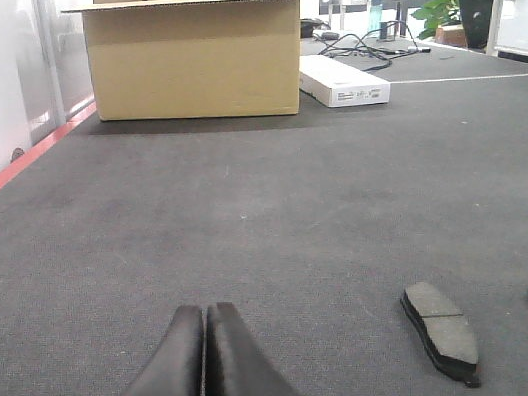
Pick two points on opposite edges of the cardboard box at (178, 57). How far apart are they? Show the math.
Real span ≈ 45.4 cm
Edges: (89, 60), (298, 53)
Span in pixels = sqrt((298 - 89)^2 + (60 - 53)^2) = 209 px
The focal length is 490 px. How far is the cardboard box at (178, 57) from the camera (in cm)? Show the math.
Distance from the camera = focal length * real span / span in pixels = 490 * 45.4 / 209 = 106.4 cm
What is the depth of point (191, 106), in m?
1.113
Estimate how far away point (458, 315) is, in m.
0.385
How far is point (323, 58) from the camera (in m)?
1.529
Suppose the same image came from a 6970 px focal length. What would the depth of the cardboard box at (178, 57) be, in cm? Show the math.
Distance from the camera = focal length * real span / span in pixels = 6970 * 45.4 / 209 = 1514.1 cm
